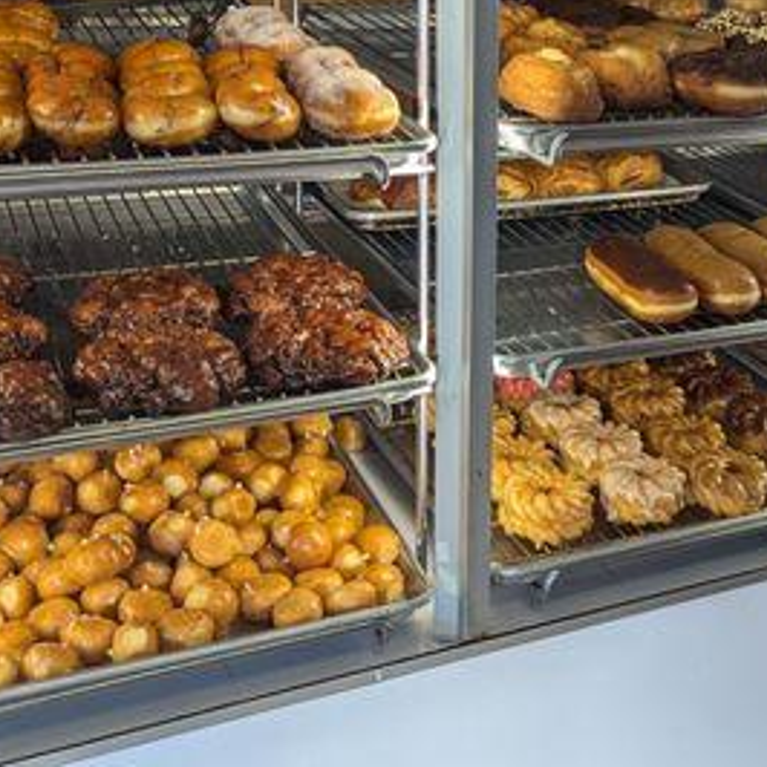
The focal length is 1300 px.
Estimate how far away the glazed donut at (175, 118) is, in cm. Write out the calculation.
Edges: (121, 121), (217, 121)
Real span ≈ 13.3 cm
Span in pixels = 217 − 121 = 96 px
Depth = focal length × real span ÷ span in pixels = 1300 × 13.3 ÷ 96 = 180.1 cm
